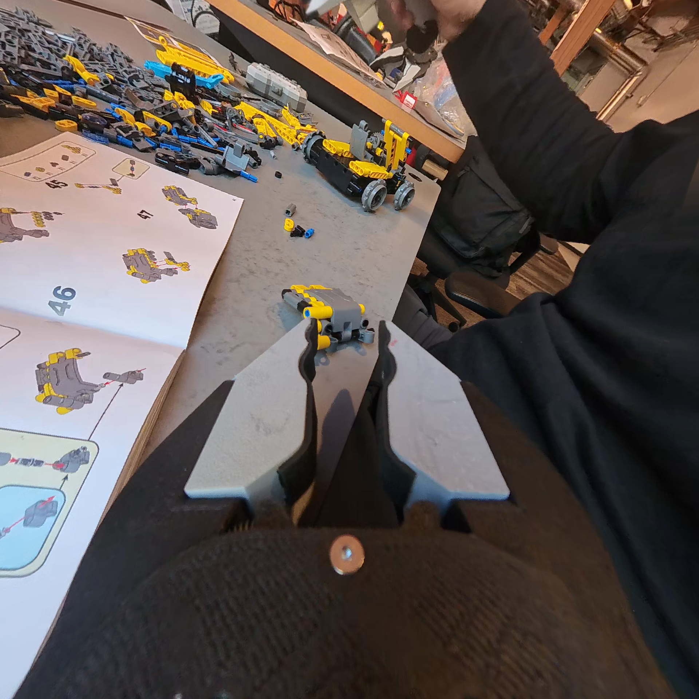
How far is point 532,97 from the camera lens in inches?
14.47

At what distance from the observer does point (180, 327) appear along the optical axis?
0.476 ft

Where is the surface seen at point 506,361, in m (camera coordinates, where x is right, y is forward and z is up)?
(0.116, 0.218, -0.009)

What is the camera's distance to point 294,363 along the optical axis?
0.101m

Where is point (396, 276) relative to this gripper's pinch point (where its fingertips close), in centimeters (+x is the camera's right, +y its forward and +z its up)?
(4.8, 14.5, 5.9)

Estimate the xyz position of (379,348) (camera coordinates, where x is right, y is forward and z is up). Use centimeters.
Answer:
(1.3, 12.5, 0.0)

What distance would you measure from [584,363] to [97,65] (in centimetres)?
50.4

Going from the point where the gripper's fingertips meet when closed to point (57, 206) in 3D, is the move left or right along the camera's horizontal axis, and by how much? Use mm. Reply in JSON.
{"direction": "left", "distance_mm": 157}

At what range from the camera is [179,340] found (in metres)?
0.144

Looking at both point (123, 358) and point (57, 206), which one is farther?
point (57, 206)

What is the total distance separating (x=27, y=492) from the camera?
8.4 centimetres

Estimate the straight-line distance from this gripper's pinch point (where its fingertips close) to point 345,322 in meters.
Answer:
0.033

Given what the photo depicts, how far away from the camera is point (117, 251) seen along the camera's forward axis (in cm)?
15.0

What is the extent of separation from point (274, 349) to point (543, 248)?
128.8 centimetres

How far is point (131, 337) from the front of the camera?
13.6 centimetres

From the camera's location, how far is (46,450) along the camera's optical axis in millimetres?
90

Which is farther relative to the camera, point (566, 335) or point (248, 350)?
point (566, 335)

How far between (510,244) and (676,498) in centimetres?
114.7

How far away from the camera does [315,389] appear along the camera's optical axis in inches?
6.51

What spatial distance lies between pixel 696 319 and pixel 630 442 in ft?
0.265

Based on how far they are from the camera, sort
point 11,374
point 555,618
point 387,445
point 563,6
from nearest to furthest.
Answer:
point 555,618 → point 387,445 → point 11,374 → point 563,6

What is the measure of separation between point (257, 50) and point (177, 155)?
2.166ft

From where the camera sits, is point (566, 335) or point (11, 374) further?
point (566, 335)

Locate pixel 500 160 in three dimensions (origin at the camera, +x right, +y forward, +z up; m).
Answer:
(0.220, 0.427, 0.276)

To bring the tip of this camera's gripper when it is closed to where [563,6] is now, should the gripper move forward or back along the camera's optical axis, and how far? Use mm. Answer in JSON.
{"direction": "forward", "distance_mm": 3893}

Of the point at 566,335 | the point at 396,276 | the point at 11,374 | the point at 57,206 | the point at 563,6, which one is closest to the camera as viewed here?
the point at 11,374

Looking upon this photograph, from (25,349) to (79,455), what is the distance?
45 millimetres
